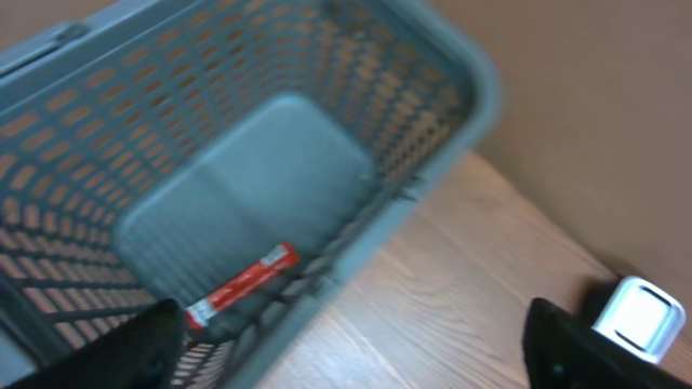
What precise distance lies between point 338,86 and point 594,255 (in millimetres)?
532

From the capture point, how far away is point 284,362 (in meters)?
0.474

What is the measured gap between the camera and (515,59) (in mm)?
504

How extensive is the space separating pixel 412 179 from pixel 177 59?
0.901ft

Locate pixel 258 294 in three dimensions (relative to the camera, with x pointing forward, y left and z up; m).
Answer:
(0.470, 0.118, -0.133)

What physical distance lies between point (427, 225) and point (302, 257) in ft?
0.709

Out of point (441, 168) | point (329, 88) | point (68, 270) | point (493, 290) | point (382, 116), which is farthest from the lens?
point (493, 290)

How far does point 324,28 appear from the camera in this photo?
441 mm

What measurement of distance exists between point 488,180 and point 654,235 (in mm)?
248

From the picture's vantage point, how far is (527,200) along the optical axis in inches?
24.77

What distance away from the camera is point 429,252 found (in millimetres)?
564

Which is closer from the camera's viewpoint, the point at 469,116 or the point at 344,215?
the point at 469,116

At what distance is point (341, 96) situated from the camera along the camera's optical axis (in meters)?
0.515

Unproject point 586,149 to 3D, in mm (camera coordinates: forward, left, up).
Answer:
(509, -350, 67)

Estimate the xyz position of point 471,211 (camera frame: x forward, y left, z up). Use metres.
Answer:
(0.602, -0.214, -0.028)

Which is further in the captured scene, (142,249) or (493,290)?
(493,290)

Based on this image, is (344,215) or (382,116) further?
(344,215)

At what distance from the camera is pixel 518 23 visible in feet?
1.531

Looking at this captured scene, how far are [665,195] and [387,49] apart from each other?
421 mm

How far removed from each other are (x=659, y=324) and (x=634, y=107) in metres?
0.322

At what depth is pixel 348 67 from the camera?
0.460 metres

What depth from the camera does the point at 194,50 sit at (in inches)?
14.58

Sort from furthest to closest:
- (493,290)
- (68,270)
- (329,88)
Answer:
(493,290) → (329,88) → (68,270)
